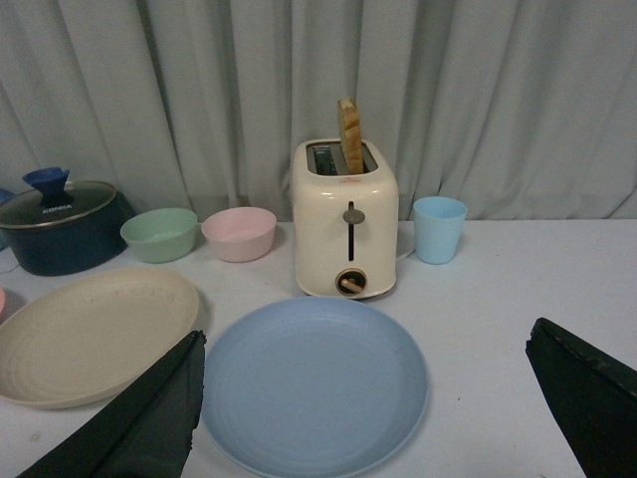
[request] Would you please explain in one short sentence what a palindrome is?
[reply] A palindrome is a word or phrase that reads the same forwards and backwards.
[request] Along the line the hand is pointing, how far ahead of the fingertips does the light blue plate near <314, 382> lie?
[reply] 20.4 cm
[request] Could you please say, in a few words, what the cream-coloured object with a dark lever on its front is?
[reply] A toaster
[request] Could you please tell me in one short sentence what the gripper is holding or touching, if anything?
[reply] The gripper isn't holding or touching anything.
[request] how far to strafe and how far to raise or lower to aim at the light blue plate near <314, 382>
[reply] 1.4 cm to the left, 25.7 cm down
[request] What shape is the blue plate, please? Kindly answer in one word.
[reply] Round
